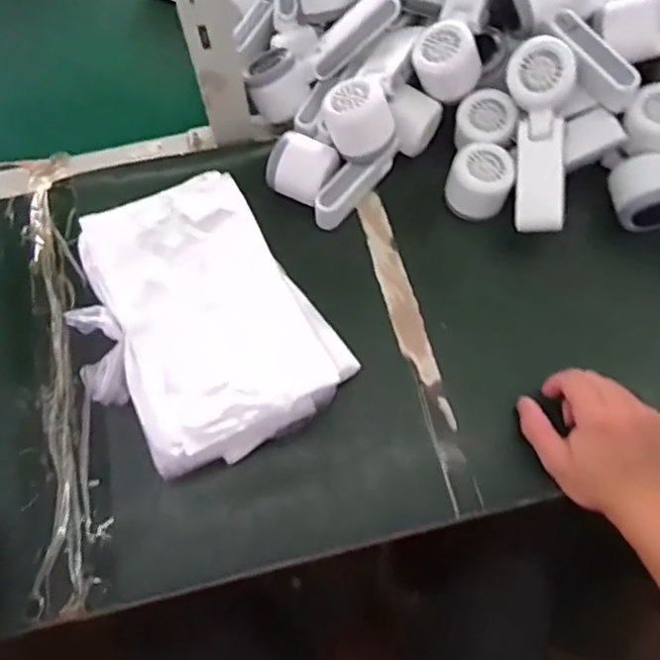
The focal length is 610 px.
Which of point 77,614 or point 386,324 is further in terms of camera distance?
point 386,324

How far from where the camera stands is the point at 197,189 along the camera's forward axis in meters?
0.548

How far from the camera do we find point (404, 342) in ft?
1.802

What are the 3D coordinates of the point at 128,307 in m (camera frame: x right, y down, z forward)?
(-0.165, -0.018, 0.494)

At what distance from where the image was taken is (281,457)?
0.519 metres

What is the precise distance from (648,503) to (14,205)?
2.077 ft

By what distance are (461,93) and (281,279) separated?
10.14 inches

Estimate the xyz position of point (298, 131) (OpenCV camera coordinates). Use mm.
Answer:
(-30, -194, 590)

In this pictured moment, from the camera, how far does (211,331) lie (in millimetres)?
492

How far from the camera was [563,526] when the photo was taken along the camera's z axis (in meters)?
0.673

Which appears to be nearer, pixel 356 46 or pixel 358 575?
pixel 356 46

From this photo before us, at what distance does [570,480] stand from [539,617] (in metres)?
0.265

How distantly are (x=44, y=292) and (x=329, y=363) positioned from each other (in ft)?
0.949

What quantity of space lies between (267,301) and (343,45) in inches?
10.93

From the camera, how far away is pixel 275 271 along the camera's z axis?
1.728ft

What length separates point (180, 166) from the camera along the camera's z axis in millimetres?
618

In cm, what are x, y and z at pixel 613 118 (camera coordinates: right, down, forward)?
(26.7, -19.9, 57.0)

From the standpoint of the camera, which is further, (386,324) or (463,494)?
(386,324)

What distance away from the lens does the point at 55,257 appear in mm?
586

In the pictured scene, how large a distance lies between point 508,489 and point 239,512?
231mm

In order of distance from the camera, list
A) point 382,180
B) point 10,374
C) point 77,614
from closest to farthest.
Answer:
point 77,614 → point 10,374 → point 382,180

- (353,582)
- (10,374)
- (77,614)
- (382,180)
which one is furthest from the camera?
(353,582)

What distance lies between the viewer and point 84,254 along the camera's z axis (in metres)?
0.529
